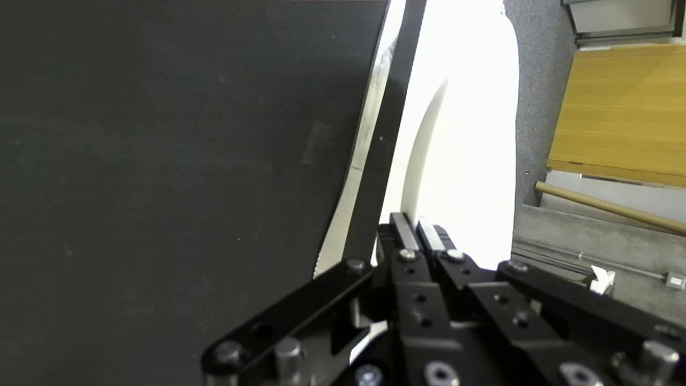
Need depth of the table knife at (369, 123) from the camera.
228 millimeters
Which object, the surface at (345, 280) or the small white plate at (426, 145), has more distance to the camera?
The small white plate at (426, 145)
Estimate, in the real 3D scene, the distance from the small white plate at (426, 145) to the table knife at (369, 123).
64 millimeters
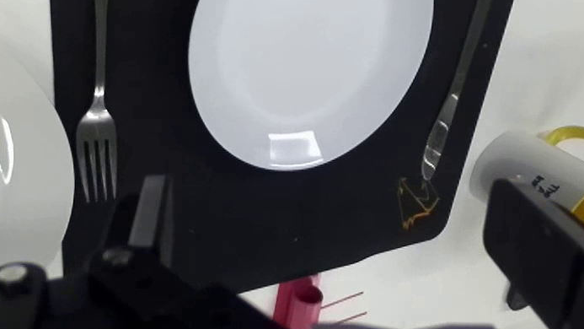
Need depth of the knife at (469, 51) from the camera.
494 millimeters
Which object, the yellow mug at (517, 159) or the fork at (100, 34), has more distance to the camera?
The yellow mug
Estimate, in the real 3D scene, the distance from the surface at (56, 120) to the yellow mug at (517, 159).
415 millimeters
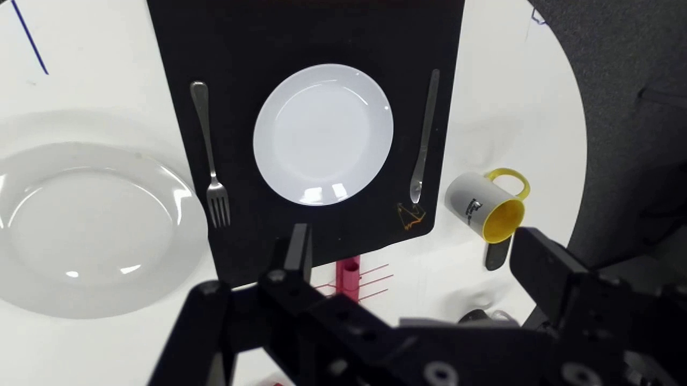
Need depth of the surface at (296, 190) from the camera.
495 millimeters
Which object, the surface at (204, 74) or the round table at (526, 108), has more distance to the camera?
The round table at (526, 108)
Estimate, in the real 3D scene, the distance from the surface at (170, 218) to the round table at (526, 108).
563 millimeters
